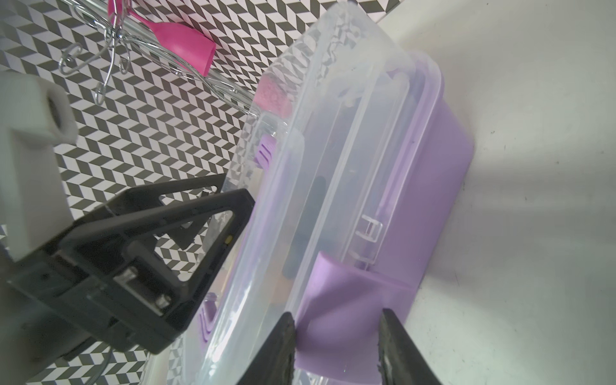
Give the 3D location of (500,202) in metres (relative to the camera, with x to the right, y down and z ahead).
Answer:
(0.115, 0.003, 0.132)

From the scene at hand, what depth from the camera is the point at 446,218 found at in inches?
5.98

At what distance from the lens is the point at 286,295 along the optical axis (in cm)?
9.9

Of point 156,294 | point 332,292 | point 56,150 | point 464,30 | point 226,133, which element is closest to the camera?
point 332,292

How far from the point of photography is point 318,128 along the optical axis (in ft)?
0.305

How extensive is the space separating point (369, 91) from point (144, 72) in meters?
0.710

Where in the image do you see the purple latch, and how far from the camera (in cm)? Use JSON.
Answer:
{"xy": [339, 293], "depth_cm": 8.7}

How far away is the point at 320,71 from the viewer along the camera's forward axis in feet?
0.304

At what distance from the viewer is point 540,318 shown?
0.107m

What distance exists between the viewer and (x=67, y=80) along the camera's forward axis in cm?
48.9

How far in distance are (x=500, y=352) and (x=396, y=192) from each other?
98 mm

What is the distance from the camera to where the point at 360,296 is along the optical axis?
89mm

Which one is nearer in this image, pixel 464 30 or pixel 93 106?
pixel 464 30

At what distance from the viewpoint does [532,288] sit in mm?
112

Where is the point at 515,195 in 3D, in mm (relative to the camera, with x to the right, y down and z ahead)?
(120, 0, 128)

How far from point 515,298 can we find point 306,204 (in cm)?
12.2

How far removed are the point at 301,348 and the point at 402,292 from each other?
0.156ft

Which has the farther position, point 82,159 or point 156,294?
point 82,159
